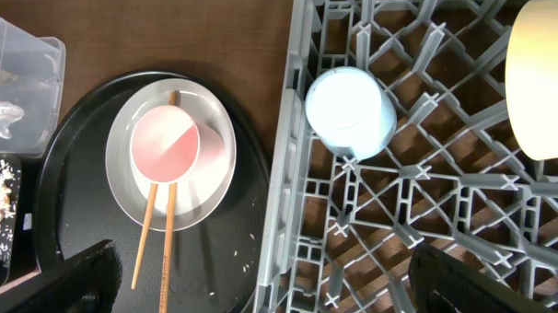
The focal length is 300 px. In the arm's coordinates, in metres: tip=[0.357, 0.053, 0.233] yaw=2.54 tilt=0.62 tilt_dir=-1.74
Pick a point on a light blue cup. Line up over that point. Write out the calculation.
Light blue cup: pixel (348, 105)
Where the gripper would land: (324, 209)
Gap right in the image ≈ 0.027 m
Gap up in the image ≈ 0.083 m
Image right, in the arm's axes = (cos(yaw), sin(yaw)) = (cos(2.54), sin(2.54)) = (-0.824, 0.566)
Image up, in the arm's axes = (-sin(yaw), cos(yaw)) = (-0.566, -0.824)
Move = gap right * image right + gap up * image up = 0.027 * (-0.824, 0.566) + 0.083 * (-0.566, -0.824) = (-0.069, -0.053) m
Goal = tip + move = (0.357, 0.053) + (-0.069, -0.053) = (0.288, 0.000) m
Distance to move = sqrt((-0.069)^2 + (-0.053)^2) = 0.087 m
Lined up before moving (within 0.02 m)? 0.087 >= 0.02, so no
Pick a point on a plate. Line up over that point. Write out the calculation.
Plate: pixel (201, 190)
Where the gripper would land: (324, 209)
Gap right in the image ≈ -0.150 m
Gap up in the image ≈ 0.018 m
Image right, in the arm's axes = (cos(yaw), sin(yaw)) = (cos(2.54), sin(2.54)) = (-0.824, 0.566)
Image up, in the arm's axes = (-sin(yaw), cos(yaw)) = (-0.566, -0.824)
Move = gap right * image right + gap up * image up = -0.150 * (-0.824, 0.566) + 0.018 * (-0.566, -0.824) = (0.113, -0.100) m
Goal = tip + move = (0.357, 0.053) + (0.113, -0.100) = (0.470, -0.047) m
Distance to move = sqrt(0.113^2 + (-0.100)^2) = 0.151 m
Lined up before moving (within 0.02 m)? 0.151 >= 0.02, so no
